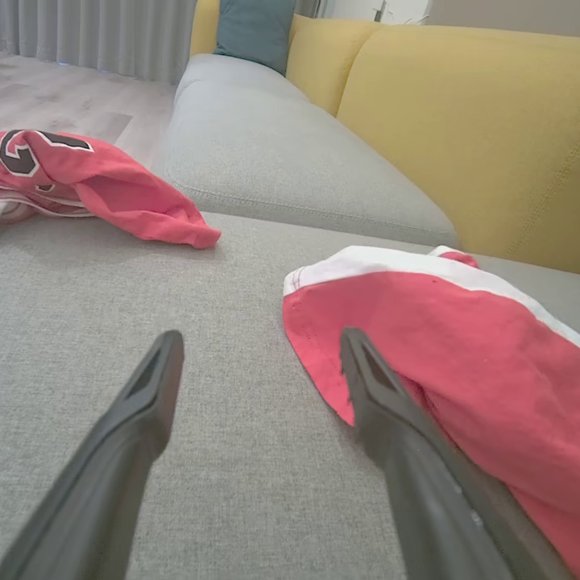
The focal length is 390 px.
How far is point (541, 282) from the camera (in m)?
0.467
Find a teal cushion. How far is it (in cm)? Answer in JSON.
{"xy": [255, 31], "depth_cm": 235.7}
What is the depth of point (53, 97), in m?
2.172
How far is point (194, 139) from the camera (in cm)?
74.5
